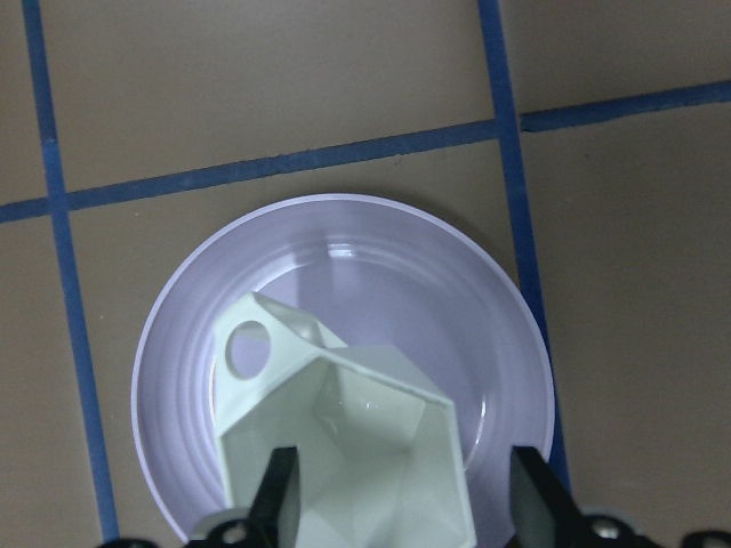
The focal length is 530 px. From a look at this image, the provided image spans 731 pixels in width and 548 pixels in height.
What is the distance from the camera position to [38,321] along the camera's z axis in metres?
0.284

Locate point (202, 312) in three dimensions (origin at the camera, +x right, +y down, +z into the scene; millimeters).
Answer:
(-83, 19, 263)

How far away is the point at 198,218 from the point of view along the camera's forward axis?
0.275 metres

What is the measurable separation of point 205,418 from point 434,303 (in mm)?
131

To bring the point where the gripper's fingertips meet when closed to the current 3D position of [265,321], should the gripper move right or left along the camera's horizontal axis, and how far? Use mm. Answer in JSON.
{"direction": "left", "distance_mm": 52}

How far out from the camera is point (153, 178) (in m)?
0.276

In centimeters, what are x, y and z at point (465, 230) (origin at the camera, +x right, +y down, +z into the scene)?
(4.7, -2.2, 26.4)

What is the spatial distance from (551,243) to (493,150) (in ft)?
0.177

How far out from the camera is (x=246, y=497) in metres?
0.177

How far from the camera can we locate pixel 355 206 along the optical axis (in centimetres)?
24.6

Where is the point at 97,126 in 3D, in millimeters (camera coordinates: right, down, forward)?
(-143, -77, 277)

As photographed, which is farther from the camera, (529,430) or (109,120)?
(109,120)

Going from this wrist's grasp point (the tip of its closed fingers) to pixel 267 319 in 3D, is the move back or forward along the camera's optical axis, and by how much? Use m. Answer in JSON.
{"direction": "forward", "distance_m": 0.041}

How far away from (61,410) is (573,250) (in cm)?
28.1

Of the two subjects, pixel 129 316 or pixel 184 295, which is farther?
pixel 129 316

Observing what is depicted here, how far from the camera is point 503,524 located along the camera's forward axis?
245mm

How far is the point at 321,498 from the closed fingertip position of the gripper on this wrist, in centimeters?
4.5

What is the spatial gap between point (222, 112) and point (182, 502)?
0.647 ft

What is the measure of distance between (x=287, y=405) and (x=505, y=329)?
0.362 feet

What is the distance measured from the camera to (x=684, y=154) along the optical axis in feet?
0.831

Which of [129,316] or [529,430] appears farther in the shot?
[129,316]

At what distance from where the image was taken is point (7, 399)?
0.287 m

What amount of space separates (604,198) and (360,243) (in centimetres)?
12.1

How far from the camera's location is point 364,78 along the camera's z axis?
0.264 meters

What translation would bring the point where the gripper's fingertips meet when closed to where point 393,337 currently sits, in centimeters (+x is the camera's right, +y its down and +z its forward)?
(0.0, -2.7, 10.2)
